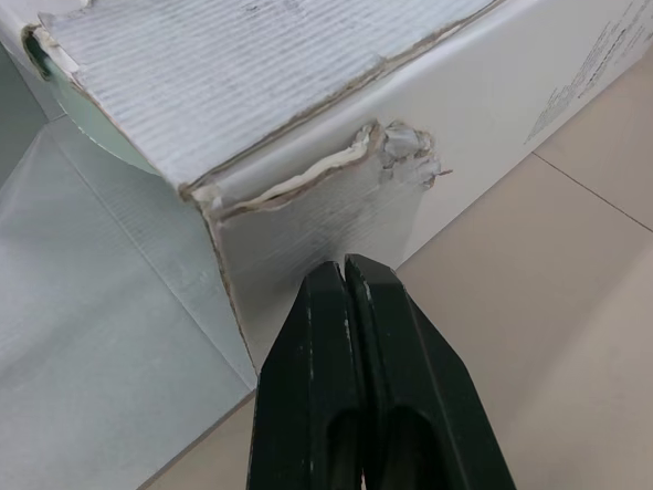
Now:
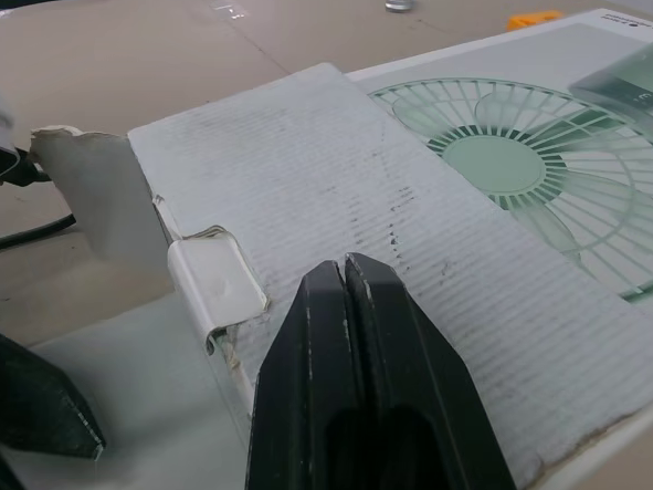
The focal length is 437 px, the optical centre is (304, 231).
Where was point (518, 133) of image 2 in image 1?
out of view
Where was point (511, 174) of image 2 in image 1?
out of view
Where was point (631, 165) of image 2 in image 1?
out of view
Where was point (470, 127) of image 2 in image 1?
out of view
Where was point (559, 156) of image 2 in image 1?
out of view
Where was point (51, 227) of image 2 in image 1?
out of view
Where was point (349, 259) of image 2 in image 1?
on the gripper
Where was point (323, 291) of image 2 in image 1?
on the gripper
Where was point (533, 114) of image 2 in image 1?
out of view
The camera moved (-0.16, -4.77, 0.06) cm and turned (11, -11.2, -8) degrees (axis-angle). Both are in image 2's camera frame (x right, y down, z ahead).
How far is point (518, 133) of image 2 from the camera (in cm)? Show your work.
Same point in image 1: out of view, so can't triangulate
Estimated depth ≈ 14.5 cm
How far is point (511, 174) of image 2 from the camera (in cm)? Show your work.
Same point in image 1: out of view, so can't triangulate
Estimated depth ≈ 13.0 cm
